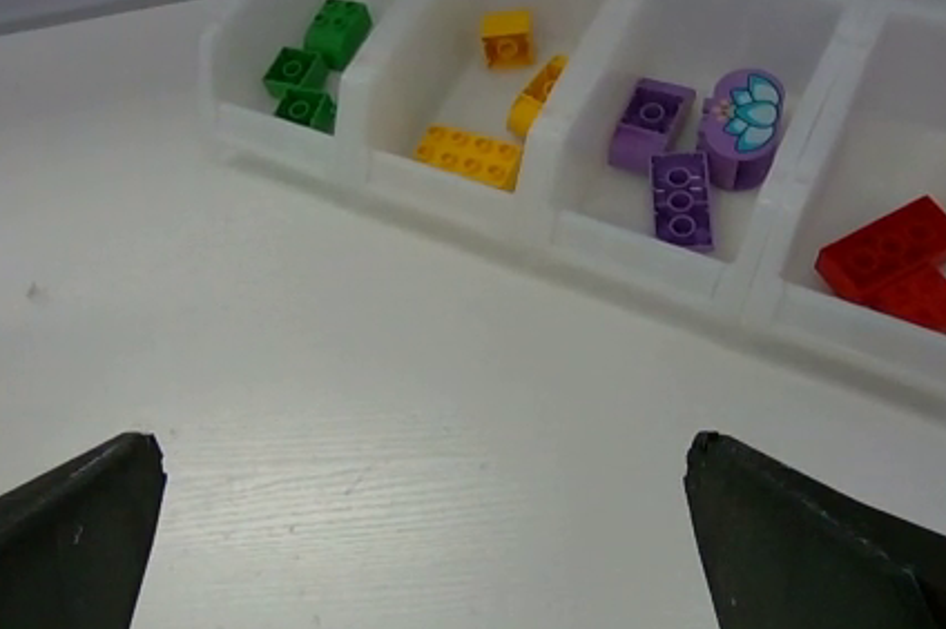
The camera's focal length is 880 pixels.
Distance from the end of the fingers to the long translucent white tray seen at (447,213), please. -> 0.36 m
